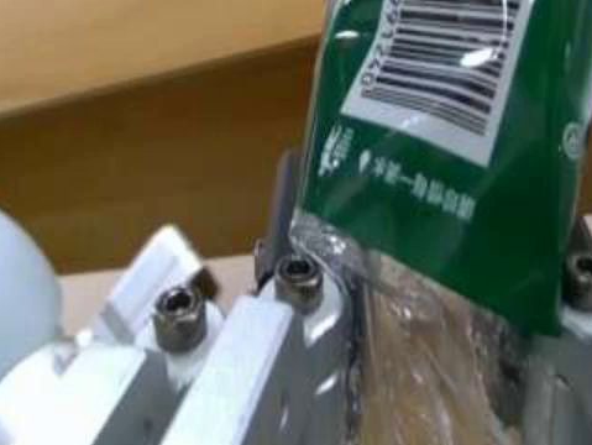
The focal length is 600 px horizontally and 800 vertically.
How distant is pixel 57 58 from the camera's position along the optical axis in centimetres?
42.5

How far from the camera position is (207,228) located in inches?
31.15

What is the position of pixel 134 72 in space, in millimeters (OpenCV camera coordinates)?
(-104, -74, 397)

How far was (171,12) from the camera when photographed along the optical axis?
0.39 m

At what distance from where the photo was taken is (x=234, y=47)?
0.37 meters

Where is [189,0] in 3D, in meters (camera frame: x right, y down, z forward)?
(-0.066, -0.105, 0.379)

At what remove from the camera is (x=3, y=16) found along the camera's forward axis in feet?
1.46

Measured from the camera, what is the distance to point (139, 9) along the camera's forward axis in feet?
1.30

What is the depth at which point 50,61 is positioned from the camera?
42.8 centimetres

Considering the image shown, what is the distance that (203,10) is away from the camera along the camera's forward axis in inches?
14.75

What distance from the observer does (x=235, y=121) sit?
0.74 meters
